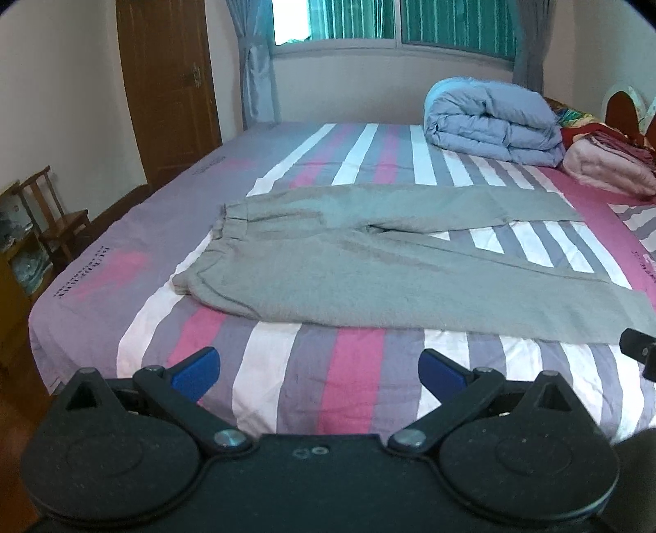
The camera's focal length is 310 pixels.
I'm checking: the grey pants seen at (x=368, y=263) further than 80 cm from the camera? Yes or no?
No

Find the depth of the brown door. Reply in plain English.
About 173.4 cm from the camera.

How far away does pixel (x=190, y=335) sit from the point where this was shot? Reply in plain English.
I'd say 37.3 cm.

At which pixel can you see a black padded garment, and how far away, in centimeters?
I can't tell, because I don't see any black padded garment.

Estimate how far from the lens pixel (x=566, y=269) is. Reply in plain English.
The depth is 42.0 cm.

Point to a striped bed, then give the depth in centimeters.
(x=287, y=368), 32.8 cm

